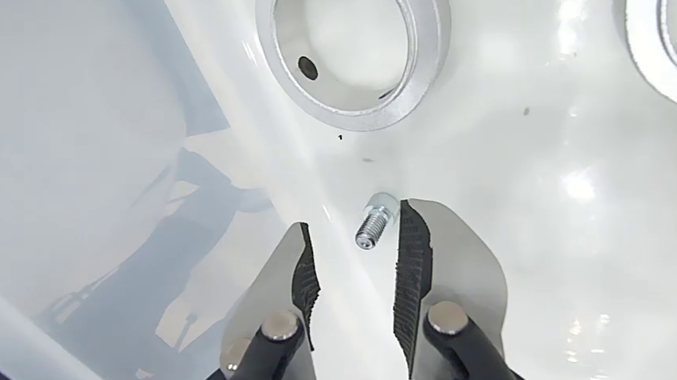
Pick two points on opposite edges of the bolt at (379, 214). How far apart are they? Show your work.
Actual size ≈ 2.3 cm
Edge pixels: (356, 246), (393, 197)
Apparent size = √((393 - 356)² + (246 - 197)²) = 61 px
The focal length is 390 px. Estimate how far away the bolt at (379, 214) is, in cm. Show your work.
Depth = focal length · actual size / apparent size = 390 · 2.3 / 61 = 14.7 cm
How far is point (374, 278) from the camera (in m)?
0.176
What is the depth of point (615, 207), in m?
0.115
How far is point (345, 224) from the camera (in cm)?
15.8
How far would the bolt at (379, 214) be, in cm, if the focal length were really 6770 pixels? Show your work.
Depth = focal length · actual size / apparent size = 6770 · 2.3 / 61 = 255.3 cm
